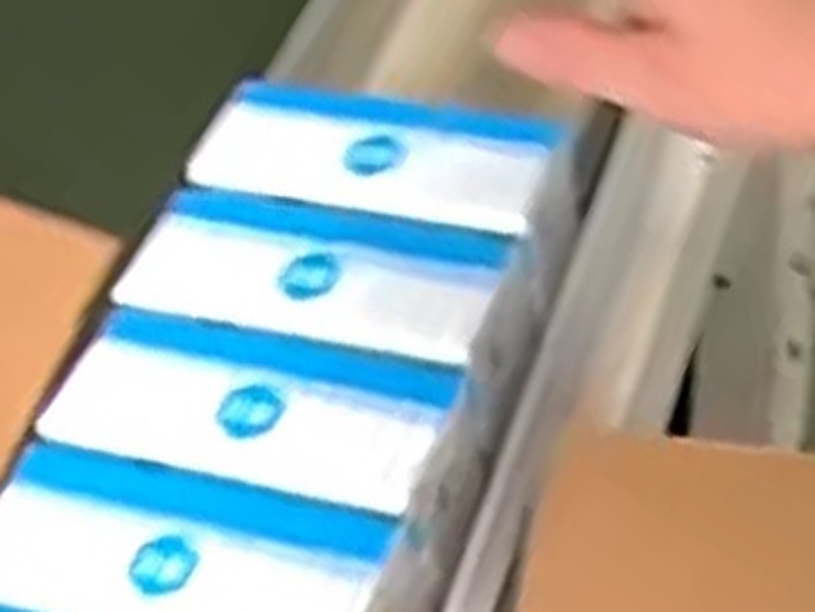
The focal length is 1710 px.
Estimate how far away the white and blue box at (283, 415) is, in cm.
60.9
